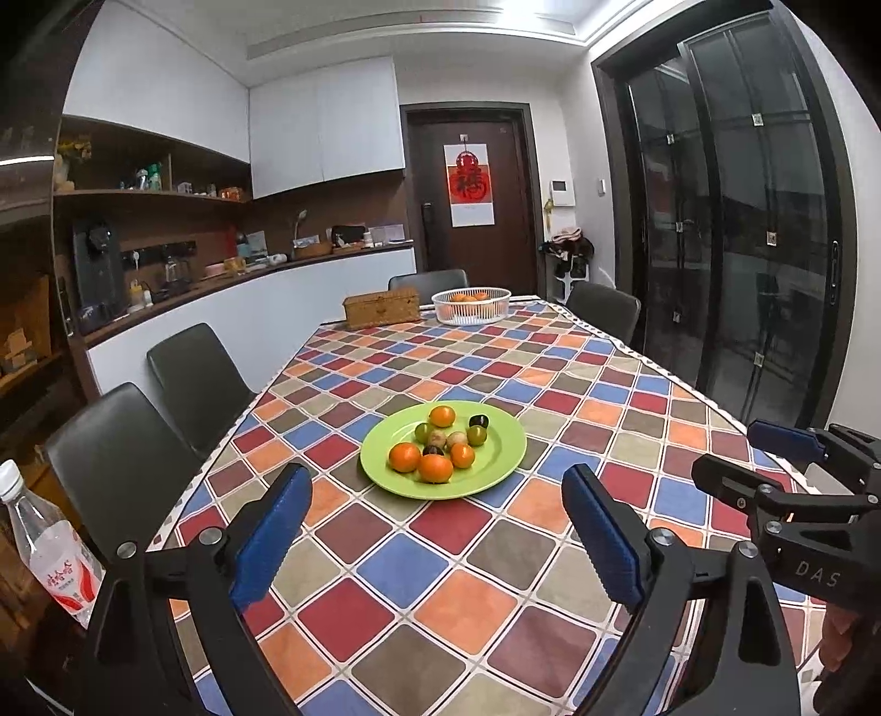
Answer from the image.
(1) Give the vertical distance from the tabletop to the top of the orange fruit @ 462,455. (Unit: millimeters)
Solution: Its top is 31 millimetres up.
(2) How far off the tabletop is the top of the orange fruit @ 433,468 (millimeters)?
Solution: Its top is 40 millimetres up.
